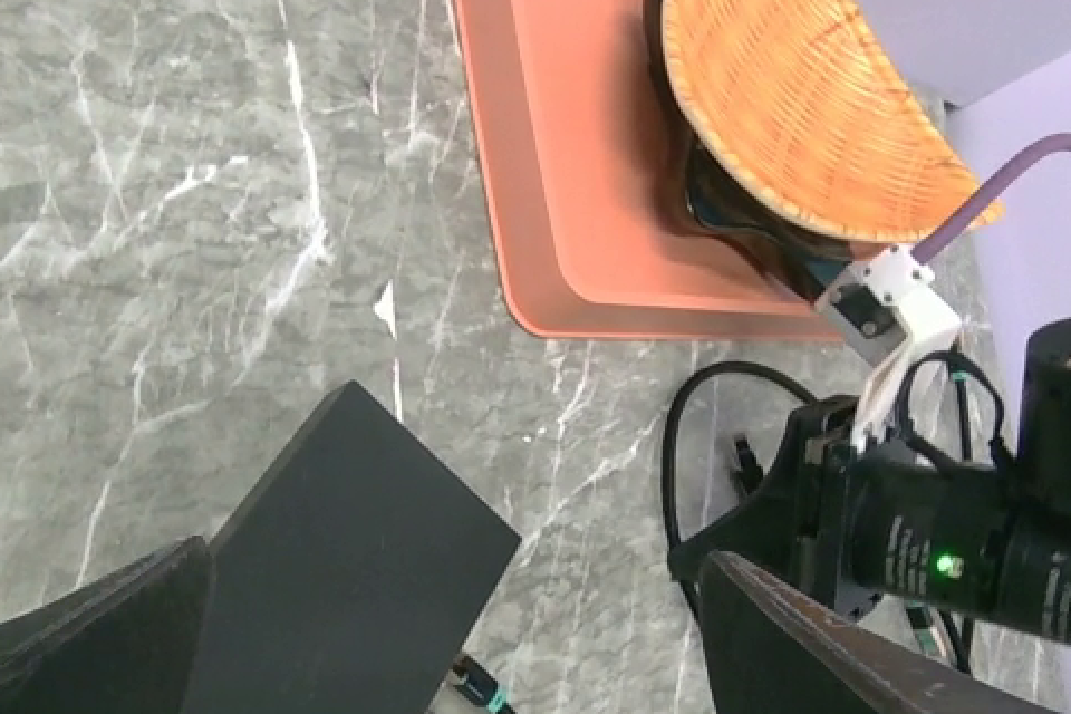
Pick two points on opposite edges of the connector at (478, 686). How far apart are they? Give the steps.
Real span ≈ 2.7 cm
Edges: (453, 665), (503, 707)
Apparent span = √((503 - 453)² + (707 - 665)²) = 65 px
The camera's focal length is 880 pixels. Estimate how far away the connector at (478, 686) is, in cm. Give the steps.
Distance from the camera = focal length × real span / apparent span = 880 × 2.7 / 65 = 36.6 cm
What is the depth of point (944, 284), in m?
0.713
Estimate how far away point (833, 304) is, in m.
0.356
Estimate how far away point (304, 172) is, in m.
0.373
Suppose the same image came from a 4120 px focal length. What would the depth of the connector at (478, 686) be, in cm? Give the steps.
Distance from the camera = focal length × real span / apparent span = 4120 × 2.7 / 65 = 171.1 cm
